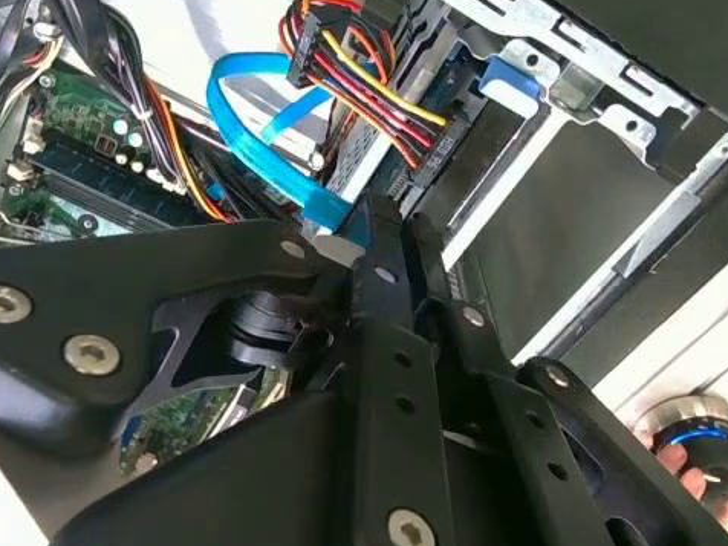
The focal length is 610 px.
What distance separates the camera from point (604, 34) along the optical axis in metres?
0.15

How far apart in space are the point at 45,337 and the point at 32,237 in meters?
0.32

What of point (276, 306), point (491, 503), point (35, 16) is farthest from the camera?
point (35, 16)

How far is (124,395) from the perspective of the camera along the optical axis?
70mm

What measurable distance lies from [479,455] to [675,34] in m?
0.12

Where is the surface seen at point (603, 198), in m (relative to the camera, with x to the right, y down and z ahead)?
(0.090, -0.028, 0.230)

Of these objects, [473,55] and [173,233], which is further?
[473,55]

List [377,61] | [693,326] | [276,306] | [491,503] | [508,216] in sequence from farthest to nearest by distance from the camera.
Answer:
1. [693,326]
2. [508,216]
3. [377,61]
4. [276,306]
5. [491,503]

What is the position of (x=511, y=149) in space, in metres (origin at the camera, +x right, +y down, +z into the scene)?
(0.045, -0.038, 0.186)

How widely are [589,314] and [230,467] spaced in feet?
0.50

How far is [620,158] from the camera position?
233 mm

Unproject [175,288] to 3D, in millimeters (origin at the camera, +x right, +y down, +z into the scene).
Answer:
(-28, 2, 90)

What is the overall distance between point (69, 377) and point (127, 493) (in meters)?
0.01

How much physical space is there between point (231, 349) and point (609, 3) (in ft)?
0.38

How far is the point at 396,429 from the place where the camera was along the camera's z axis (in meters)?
0.08

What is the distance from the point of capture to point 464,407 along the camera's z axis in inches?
4.42

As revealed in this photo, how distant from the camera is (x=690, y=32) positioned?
14.6 cm

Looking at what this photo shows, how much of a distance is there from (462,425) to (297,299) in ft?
0.12

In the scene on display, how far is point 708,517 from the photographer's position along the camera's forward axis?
0.10 metres

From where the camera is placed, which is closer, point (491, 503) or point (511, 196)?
point (491, 503)

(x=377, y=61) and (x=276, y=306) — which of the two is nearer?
(x=276, y=306)

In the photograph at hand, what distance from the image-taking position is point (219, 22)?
0.31 meters

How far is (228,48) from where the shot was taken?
0.32 meters
